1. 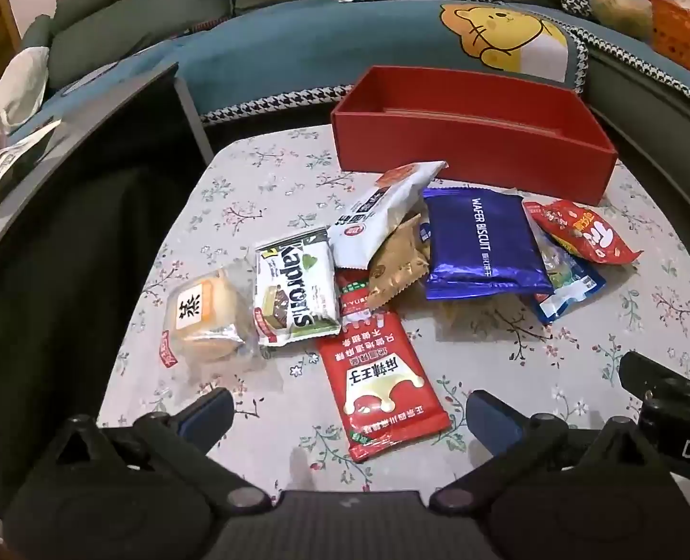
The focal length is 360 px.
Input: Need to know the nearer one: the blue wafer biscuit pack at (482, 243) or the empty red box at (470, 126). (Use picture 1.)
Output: the blue wafer biscuit pack
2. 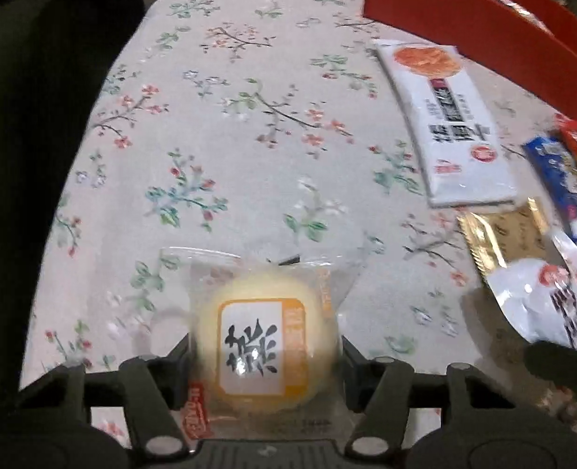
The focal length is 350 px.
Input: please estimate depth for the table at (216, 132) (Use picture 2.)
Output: 205 mm
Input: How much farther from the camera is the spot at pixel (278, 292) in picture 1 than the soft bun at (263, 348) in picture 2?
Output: 129 mm
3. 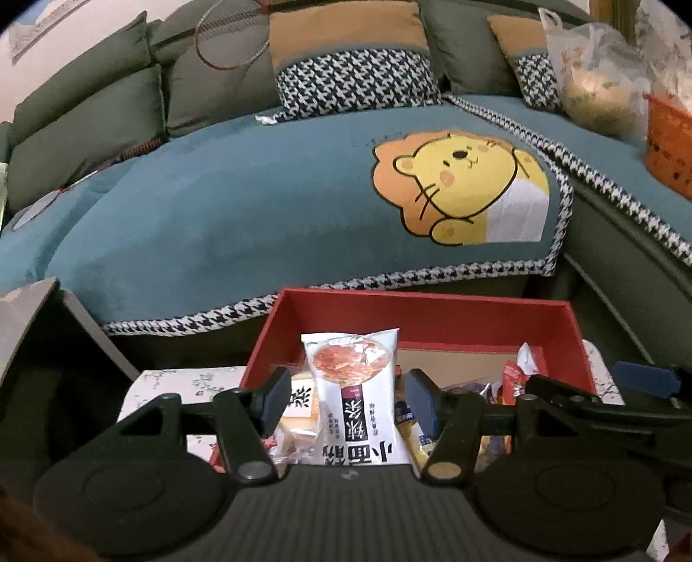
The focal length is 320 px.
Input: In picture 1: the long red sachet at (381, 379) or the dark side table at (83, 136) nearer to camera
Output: the long red sachet
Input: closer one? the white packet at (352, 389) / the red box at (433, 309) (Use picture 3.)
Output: the white packet
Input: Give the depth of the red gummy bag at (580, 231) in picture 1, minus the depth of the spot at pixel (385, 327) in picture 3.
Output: -79 mm
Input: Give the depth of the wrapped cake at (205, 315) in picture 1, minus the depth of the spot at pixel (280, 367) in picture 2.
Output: 115 mm
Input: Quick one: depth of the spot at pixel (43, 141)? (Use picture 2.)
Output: 281 mm
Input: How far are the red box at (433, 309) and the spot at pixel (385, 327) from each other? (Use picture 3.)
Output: 52 mm
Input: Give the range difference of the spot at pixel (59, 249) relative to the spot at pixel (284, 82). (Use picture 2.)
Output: -57 mm
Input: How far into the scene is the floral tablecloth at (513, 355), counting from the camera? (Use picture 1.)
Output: 219 mm
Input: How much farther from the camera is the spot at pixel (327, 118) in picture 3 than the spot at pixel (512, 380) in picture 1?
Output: 322 mm
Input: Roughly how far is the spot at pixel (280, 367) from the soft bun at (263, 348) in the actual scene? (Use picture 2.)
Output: 8 mm
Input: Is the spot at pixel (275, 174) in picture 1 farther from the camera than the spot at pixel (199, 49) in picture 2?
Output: yes
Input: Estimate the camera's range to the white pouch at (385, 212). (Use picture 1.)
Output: 263 mm
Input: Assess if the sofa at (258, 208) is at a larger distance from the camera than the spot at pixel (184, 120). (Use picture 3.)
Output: no
